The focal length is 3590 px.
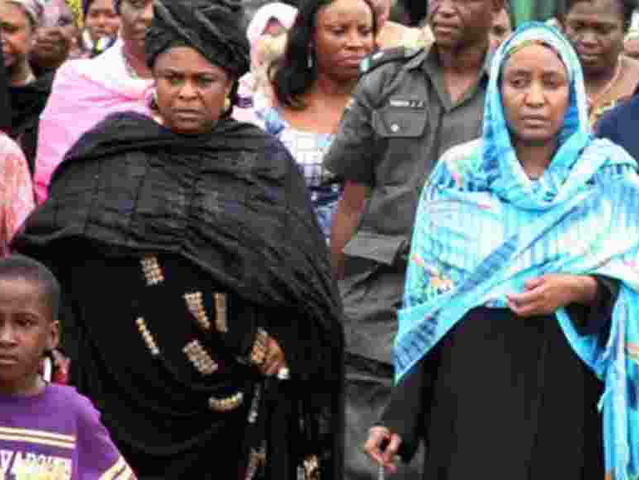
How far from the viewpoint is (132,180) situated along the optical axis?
12.3 meters

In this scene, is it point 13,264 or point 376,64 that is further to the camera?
point 376,64

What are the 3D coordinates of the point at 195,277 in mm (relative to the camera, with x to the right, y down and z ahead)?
(-422, 128, 12192)

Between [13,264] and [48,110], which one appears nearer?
[13,264]

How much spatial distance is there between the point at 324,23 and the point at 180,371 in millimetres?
3356

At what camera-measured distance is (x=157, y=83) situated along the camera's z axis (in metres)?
12.5

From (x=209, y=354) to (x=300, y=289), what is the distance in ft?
1.26

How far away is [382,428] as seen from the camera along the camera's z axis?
11901 mm

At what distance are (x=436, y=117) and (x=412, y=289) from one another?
6.91 ft

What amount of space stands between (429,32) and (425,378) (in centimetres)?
583

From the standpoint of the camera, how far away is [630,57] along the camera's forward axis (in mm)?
17367

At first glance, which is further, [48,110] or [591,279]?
[48,110]

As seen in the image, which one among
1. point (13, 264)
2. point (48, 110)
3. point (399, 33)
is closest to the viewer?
point (13, 264)

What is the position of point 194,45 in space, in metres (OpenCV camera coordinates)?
(-0.43, -0.67, 12.35)

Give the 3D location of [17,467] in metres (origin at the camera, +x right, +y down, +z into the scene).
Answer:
(-0.88, 0.66, 10.43)

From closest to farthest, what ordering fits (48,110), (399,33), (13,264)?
1. (13,264)
2. (48,110)
3. (399,33)

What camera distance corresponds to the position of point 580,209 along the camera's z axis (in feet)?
38.8

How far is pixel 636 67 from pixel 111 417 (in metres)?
4.72

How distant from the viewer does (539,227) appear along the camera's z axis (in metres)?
11.8

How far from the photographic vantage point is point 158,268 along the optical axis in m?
12.2

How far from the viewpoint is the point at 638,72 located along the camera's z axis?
16.2 meters

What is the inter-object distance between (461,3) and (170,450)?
9.09 ft

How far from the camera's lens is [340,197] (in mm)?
14571
